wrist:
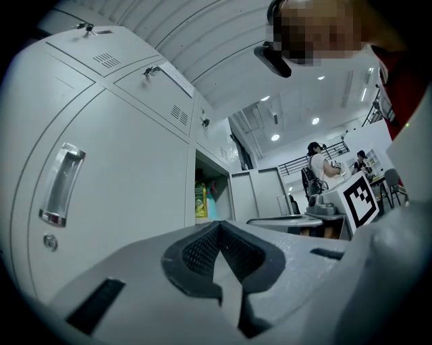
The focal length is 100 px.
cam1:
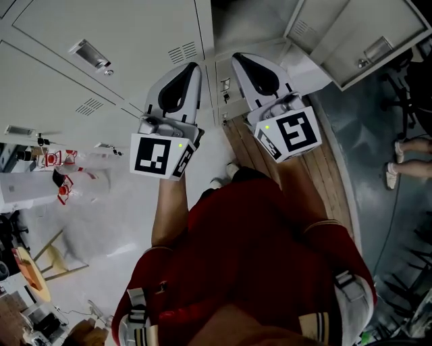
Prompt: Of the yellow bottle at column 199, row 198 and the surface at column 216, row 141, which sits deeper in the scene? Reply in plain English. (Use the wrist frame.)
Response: The surface at column 216, row 141 is more distant.

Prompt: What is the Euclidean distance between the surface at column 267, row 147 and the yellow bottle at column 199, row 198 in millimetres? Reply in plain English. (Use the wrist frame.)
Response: Best guess: 5839 mm.

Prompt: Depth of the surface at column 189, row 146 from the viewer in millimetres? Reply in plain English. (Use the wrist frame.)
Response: Approximately 310 mm.

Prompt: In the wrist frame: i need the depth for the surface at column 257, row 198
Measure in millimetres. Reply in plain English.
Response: The surface at column 257, row 198 sits about 439 mm away.

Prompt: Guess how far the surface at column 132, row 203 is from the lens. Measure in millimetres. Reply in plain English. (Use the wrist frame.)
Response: Around 133 mm.

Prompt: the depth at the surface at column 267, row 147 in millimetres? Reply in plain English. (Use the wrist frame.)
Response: Looks like 5234 mm.

